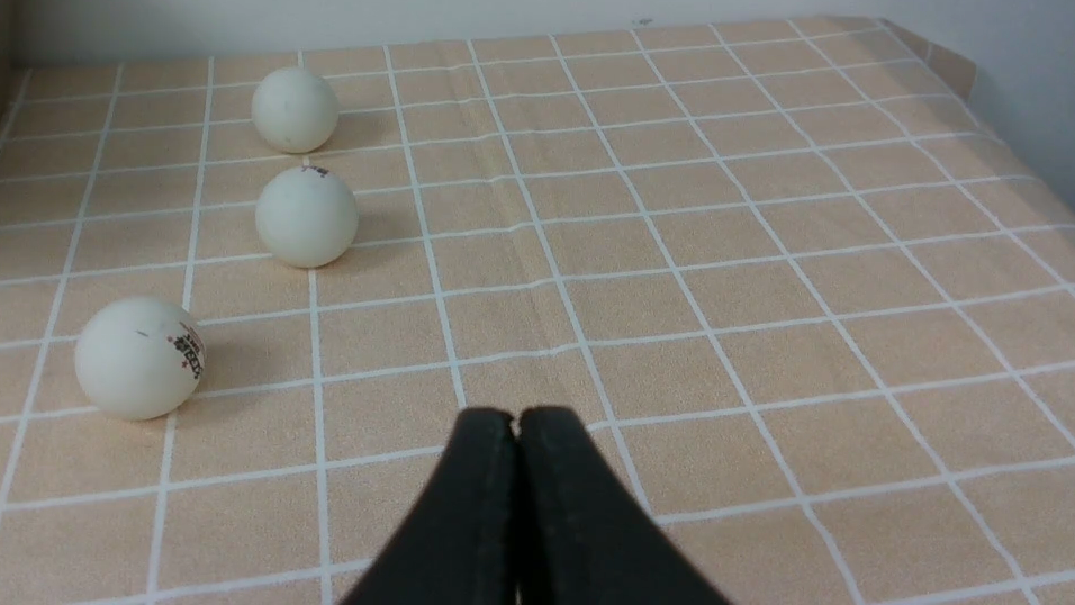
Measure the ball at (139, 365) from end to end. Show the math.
Real size ≈ 3.8 cm
Opposite edges: (139, 297), (139, 420)
Apparent size = 420 - 297 = 123 px
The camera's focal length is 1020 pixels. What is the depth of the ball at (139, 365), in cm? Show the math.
Distance from the camera = focal length · real size / apparent size = 1020 · 3.8 / 123 = 31.5 cm
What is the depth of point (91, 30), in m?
0.56
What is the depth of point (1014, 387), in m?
0.35
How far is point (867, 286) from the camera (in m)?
0.39
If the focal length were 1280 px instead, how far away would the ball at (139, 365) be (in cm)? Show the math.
Distance from the camera = focal length · real size / apparent size = 1280 · 3.8 / 123 = 39.5 cm
